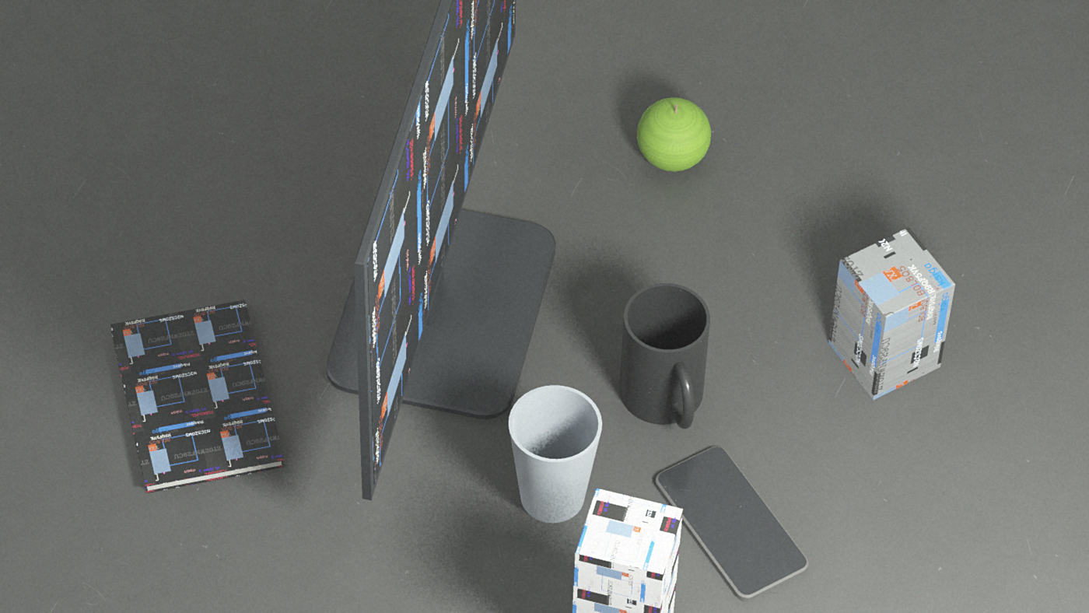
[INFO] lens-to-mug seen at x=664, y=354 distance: 3.20 m
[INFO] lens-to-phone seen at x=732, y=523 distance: 3.21 m
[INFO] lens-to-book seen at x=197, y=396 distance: 3.28 m
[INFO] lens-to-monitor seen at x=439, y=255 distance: 3.25 m
